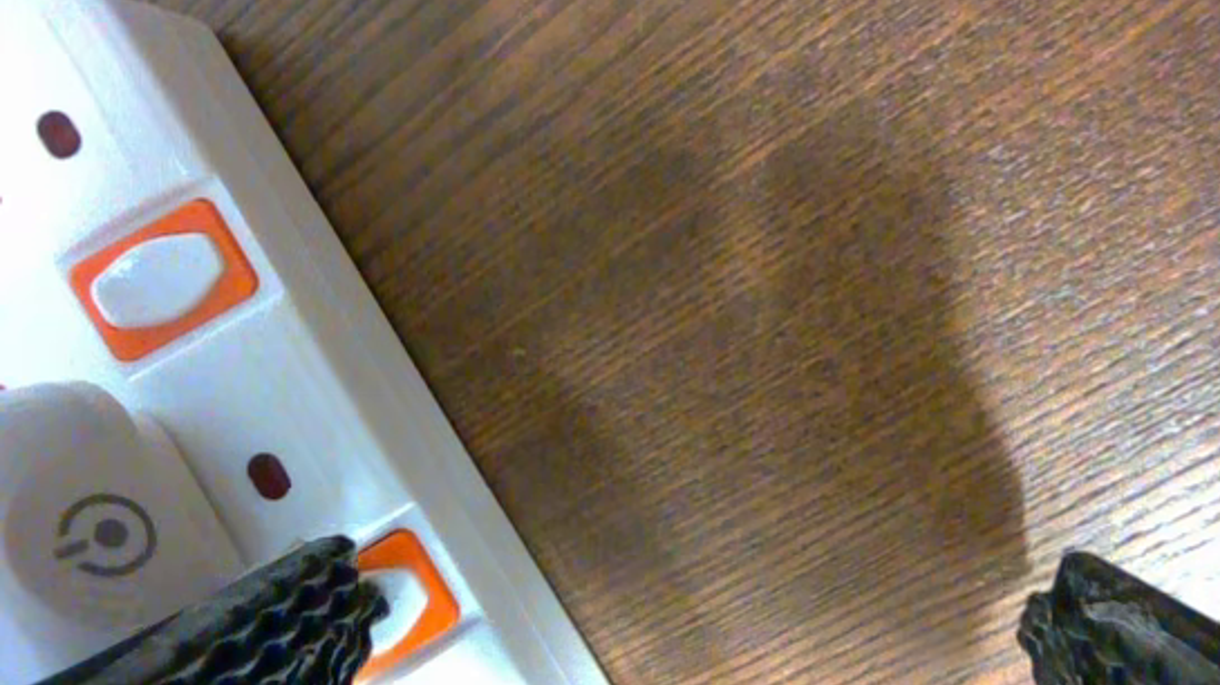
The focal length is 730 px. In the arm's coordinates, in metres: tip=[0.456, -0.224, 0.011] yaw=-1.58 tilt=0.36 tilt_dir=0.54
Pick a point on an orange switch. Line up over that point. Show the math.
Orange switch: at (395, 562)
Spot straight below the gripper: (735, 518)
Error right in the picture ≈ -0.043 m
Error up in the picture ≈ 0.000 m
Picture right, in the arm's axes = (cos(yaw), sin(yaw)) = (cos(-1.58), sin(-1.58)) = (-0.009, -1.000)
Picture up, in the arm's axes = (-sin(yaw), cos(yaw)) = (1.000, -0.009)
Move = error right · picture right + error up · picture up = -0.043 · (-0.009, -1.000) + 0.000 · (1.000, -0.009) = (0.000, 0.043) m
Target = tip + move = (0.456, -0.224) + (0.000, 0.043) = (0.456, -0.181) m
Length of the move = √(0.000² + 0.043²) = 0.043 m
Lined up already (within 0.02 m)? 0.043 ≥ 0.02, so no
